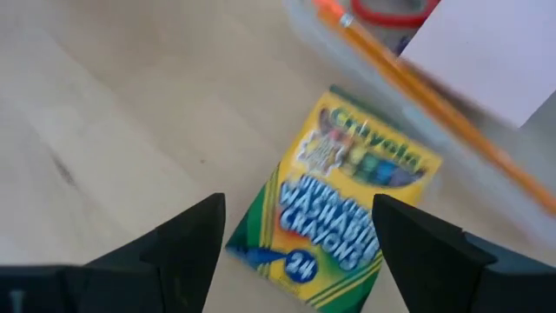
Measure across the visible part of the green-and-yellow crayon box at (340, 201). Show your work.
True size ~ 10.5 cm
Edge pixels: (286, 288), (390, 122)
Size in the image = sqrt((390 - 286)**2 + (288 - 122)**2) = 196 px
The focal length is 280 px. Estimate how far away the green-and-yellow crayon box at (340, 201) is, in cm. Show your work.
Distance from the camera = focal length * true size / size in the image = 280 * 10.5 / 196 = 15.0 cm
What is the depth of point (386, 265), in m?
0.165
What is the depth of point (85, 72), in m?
0.187
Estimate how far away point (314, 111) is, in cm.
15.8
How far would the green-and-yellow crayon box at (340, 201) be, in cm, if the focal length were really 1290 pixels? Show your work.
Distance from the camera = focal length * true size / size in the image = 1290 * 10.5 / 196 = 69.1 cm
